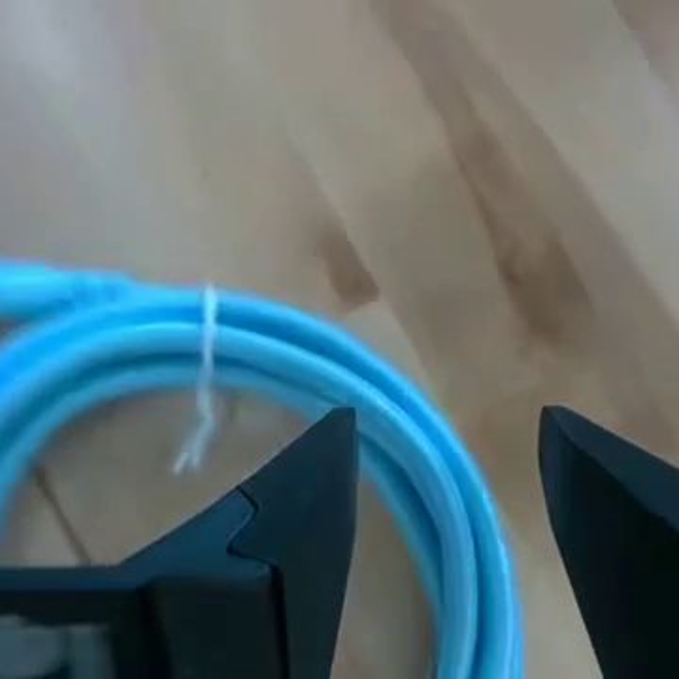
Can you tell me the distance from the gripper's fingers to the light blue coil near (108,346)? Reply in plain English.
The separation between the fingertips and the light blue coil near (108,346) measures 71 mm.
